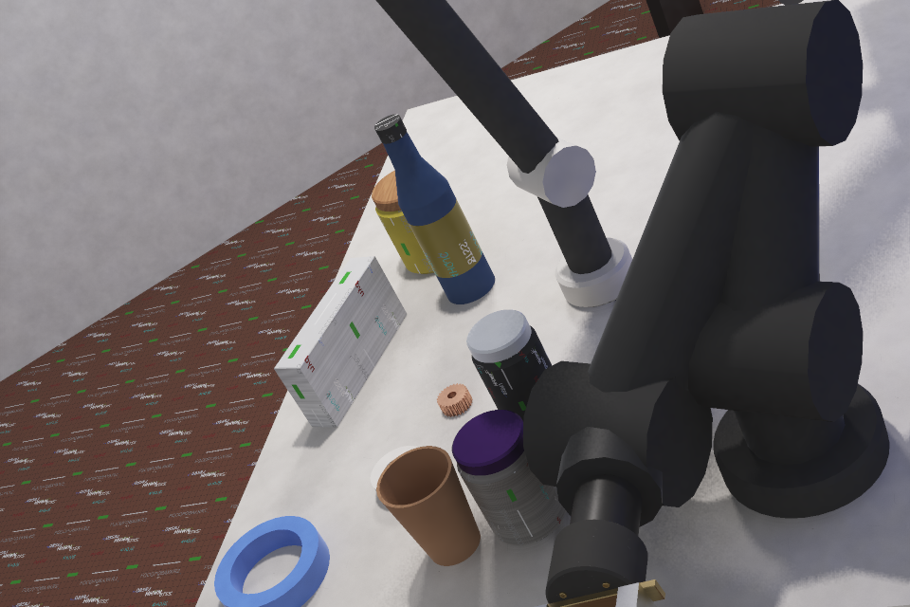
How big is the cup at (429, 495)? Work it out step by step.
Actual span ≈ 10.7 cm
Edges: (396, 457), (476, 548)
Span in pixels = √((476 - 396)² + (548 - 457)²) = 121 px
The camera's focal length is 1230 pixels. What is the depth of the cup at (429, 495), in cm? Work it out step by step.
Depth = focal length × actual span / span in pixels = 1230 × 10.7 / 121 = 108.8 cm
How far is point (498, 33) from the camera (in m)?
3.844
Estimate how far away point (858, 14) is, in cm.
154.6
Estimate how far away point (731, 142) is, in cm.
89.9
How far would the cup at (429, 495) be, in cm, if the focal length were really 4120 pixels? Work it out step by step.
Depth = focal length × actual span / span in pixels = 4120 × 10.7 / 121 = 364.3 cm
